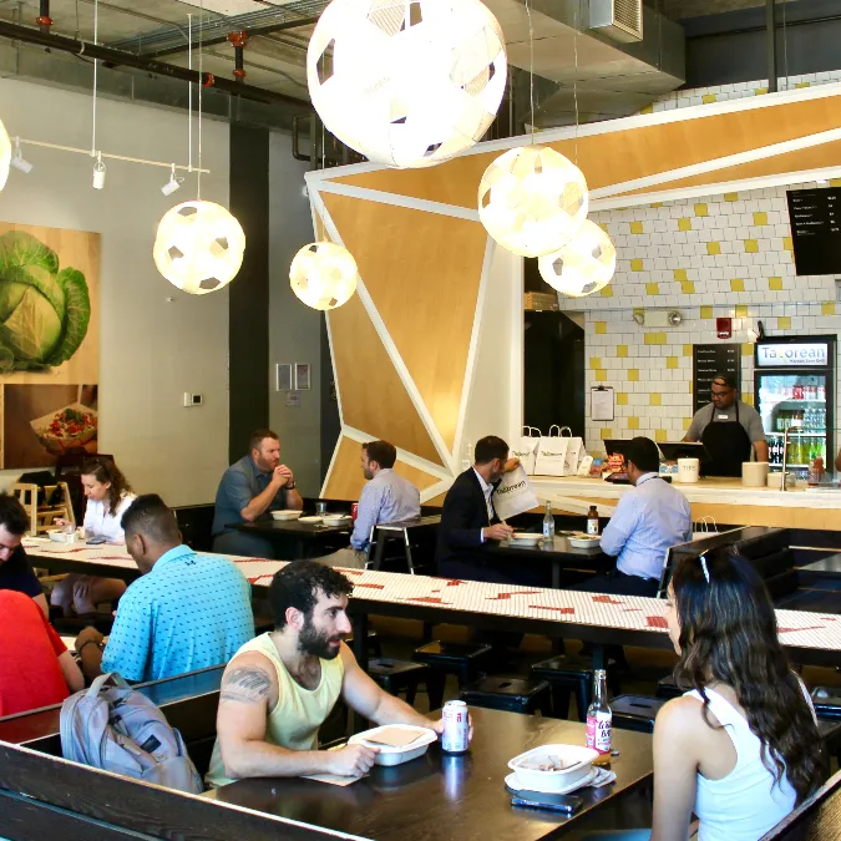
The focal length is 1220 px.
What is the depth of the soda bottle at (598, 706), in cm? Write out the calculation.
Endpoints: (602, 668), (599, 754)
True size ≈ 21.6 cm
Size in pixels = √((602 − 599)² + (754 − 668)²) = 86 px
Depth = focal length × true size ÷ size in pixels = 1220 × 21.6 ÷ 86 = 306.4 cm
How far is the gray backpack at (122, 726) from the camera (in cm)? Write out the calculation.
Endpoints: (60, 736), (199, 775)
True size ≈ 32.8 cm
Size in pixels = √((199 − 60)² + (775 − 736)²) = 144 px
Depth = focal length × true size ÷ size in pixels = 1220 × 32.8 ÷ 144 = 277.9 cm
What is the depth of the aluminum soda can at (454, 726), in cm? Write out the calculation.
Endpoints: (456, 699), (456, 754)
True size ≈ 13.7 cm
Size in pixels = 754 − 699 = 55 px
Depth = focal length × true size ÷ size in pixels = 1220 × 13.7 ÷ 55 = 303.9 cm
